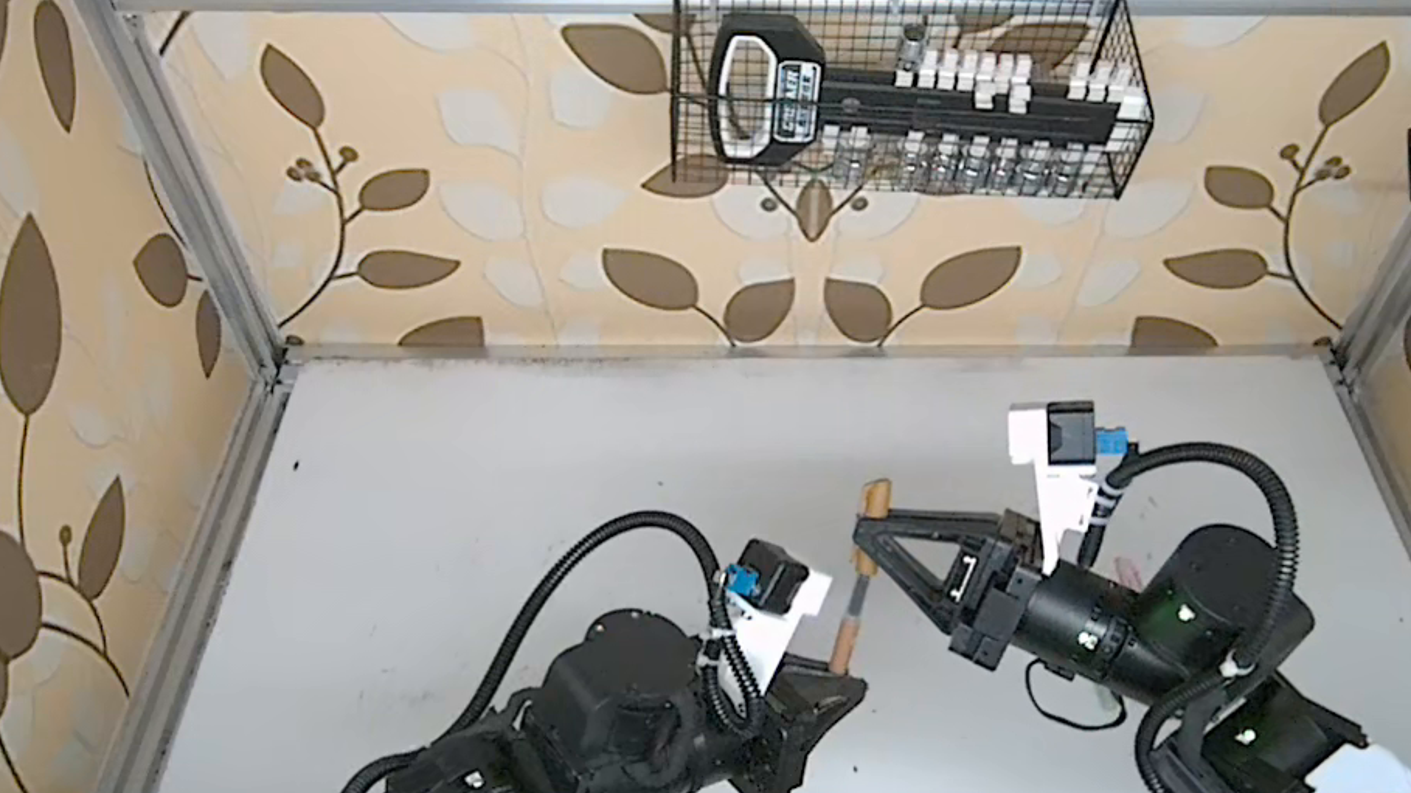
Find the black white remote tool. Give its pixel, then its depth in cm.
(773, 98), 85.3 cm
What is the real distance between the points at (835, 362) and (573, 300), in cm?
28.7
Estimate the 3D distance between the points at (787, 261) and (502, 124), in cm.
31.1
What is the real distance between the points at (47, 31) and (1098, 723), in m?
0.931
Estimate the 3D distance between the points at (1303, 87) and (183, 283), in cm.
106.8
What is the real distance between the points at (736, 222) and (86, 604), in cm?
67.7
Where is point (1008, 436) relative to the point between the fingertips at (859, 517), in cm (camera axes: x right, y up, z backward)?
7.5, 4.6, 4.8
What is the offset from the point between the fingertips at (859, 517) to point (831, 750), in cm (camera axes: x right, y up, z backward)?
-1.4, -14.2, -2.6
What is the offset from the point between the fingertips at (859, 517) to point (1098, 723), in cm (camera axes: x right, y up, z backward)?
14.1, -12.1, -0.4
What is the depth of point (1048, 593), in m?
0.620
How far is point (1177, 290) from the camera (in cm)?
118.8
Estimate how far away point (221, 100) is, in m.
1.039
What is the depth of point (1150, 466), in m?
0.595
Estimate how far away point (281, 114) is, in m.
1.045
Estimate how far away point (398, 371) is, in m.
1.217
